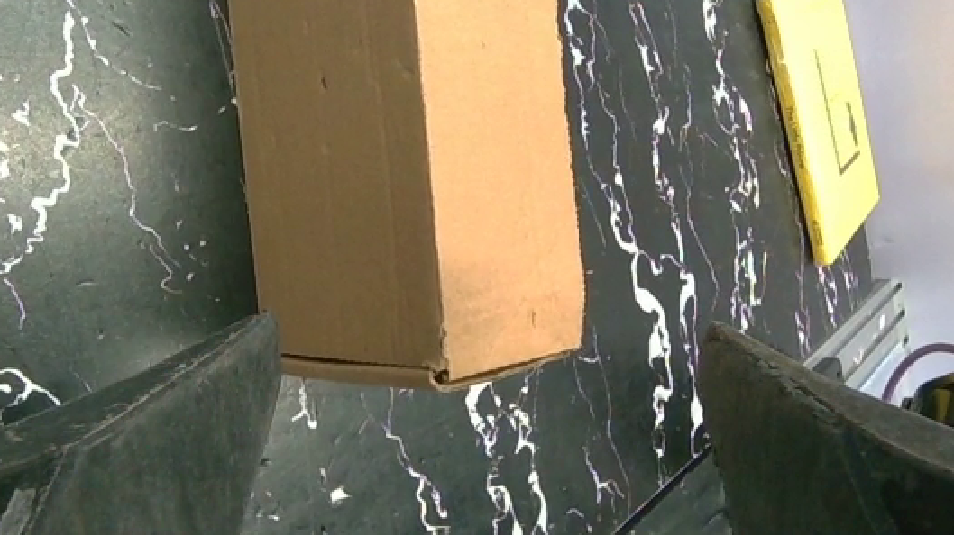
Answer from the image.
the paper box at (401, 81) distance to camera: 0.175 m
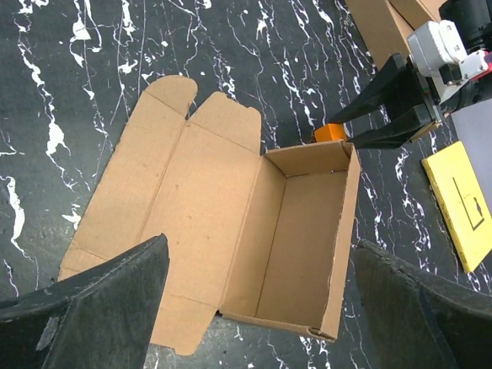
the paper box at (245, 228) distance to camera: 0.351 m
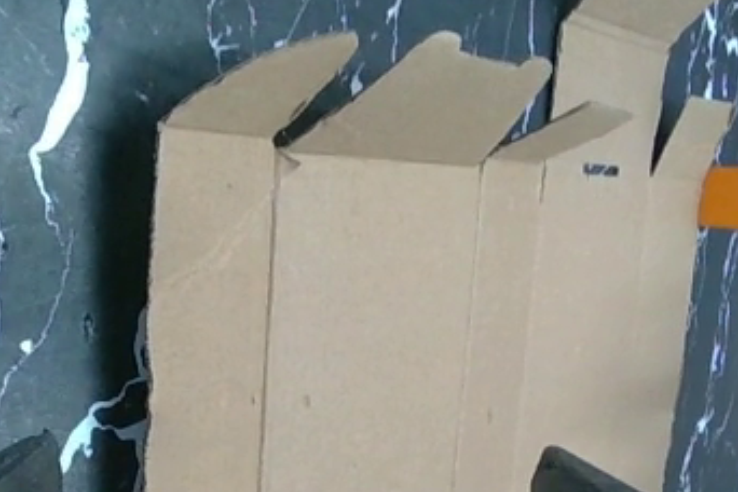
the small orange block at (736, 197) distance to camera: 0.406 m
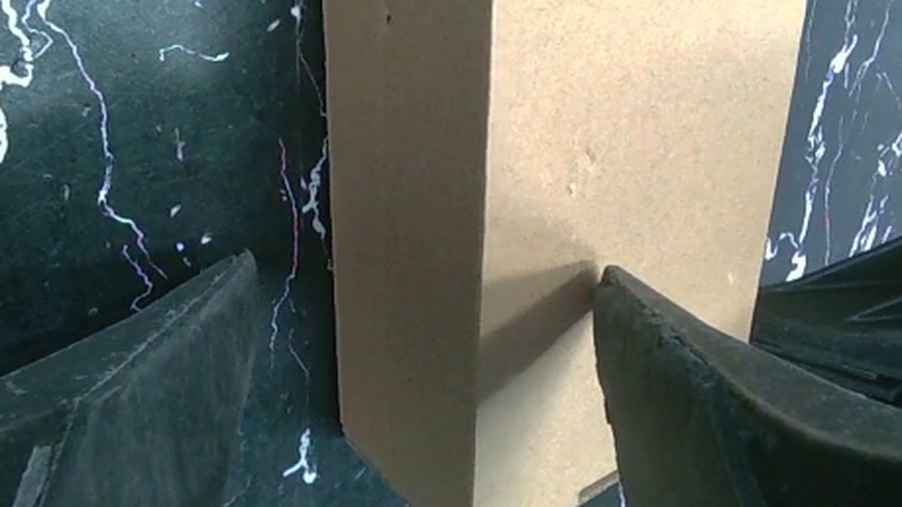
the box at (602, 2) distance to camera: 0.127 m
